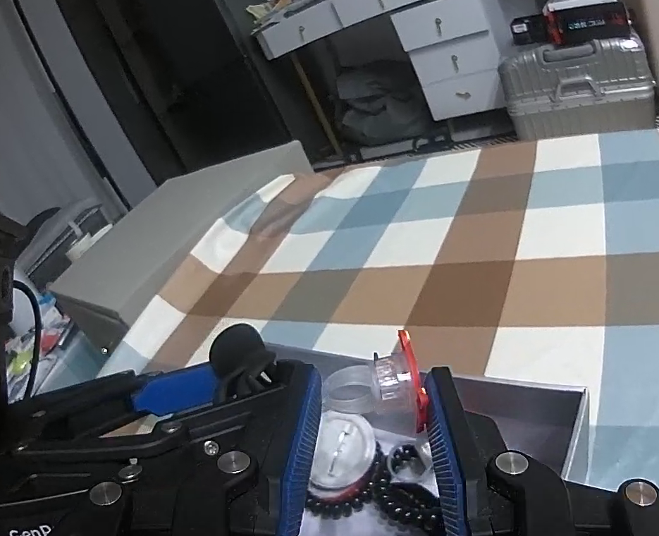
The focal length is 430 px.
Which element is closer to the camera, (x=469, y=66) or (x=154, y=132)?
(x=469, y=66)

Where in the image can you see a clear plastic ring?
[330,393]

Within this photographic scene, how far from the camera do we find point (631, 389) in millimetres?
166

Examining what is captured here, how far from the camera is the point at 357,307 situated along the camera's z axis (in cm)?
32.0

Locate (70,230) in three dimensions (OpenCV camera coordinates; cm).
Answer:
(-104.5, -14.7, 151.7)

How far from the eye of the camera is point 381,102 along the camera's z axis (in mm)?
1818

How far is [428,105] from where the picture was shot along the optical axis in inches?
67.29

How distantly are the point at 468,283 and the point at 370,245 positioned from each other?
0.119 meters

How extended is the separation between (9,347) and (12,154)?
2.456 metres

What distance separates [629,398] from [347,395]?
5.56 inches

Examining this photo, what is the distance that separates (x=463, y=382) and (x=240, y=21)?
2.015 m

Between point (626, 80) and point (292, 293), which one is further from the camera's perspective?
point (626, 80)

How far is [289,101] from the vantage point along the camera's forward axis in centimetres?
196.0

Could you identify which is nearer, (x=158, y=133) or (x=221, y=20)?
(x=221, y=20)

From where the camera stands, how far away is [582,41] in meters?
0.968

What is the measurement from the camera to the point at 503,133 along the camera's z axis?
1501 mm

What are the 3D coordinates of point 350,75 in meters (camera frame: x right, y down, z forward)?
(0.084, -0.897, 1.887)

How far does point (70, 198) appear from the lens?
2.925 meters
